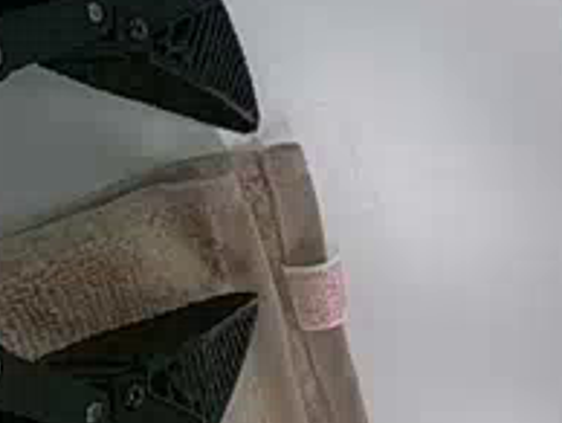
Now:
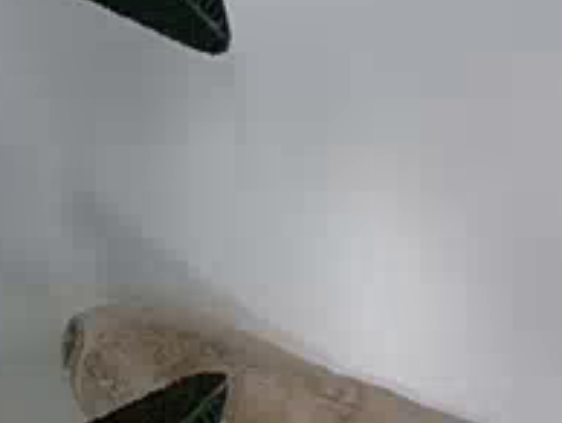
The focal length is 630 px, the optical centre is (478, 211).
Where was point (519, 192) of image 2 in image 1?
out of view
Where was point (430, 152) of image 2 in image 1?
out of view
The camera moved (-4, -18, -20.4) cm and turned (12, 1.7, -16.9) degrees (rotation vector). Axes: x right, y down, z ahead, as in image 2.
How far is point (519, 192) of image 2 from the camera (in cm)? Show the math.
Match in image 1: out of view, so can't triangulate
Depth by eye ≈ 42.6 cm
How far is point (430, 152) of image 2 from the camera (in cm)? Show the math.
Match in image 1: out of view, so can't triangulate
Depth by eye ≈ 35.9 cm
